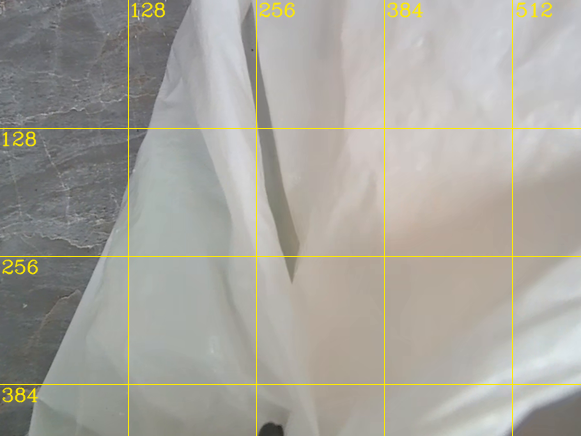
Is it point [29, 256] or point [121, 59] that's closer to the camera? Point [29, 256], I think.
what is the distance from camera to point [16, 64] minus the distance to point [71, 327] Point [16, 64] is farther by 3.9 centimeters.
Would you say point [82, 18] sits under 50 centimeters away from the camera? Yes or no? Yes.
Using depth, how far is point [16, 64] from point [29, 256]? Looks like 9.1 centimeters.
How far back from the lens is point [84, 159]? About 19.2 centimeters.
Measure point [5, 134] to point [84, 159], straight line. About 4.0 centimeters.
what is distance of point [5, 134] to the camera Roughly 19.6 centimeters from the viewpoint.
